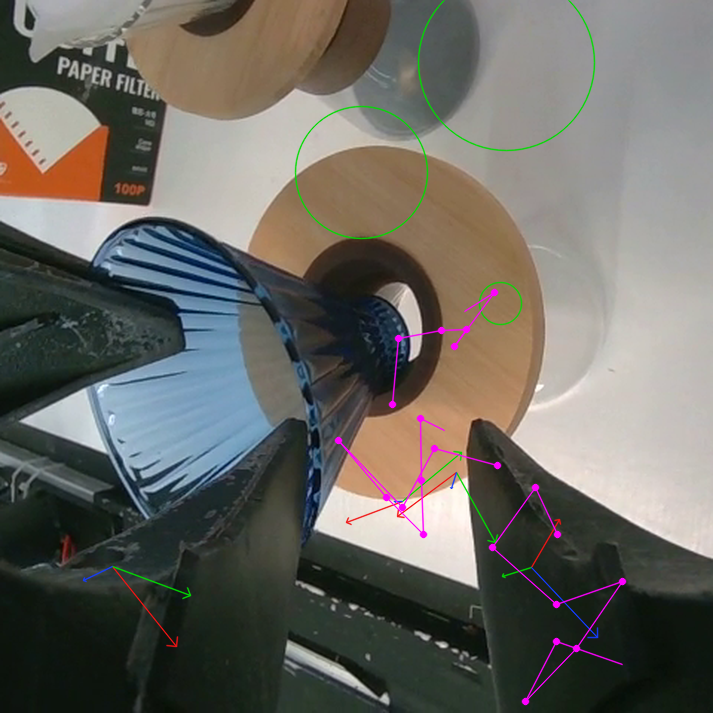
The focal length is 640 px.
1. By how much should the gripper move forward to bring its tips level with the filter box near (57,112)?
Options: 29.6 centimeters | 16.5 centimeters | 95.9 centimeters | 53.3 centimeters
29.6 centimeters
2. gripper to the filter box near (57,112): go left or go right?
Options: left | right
left
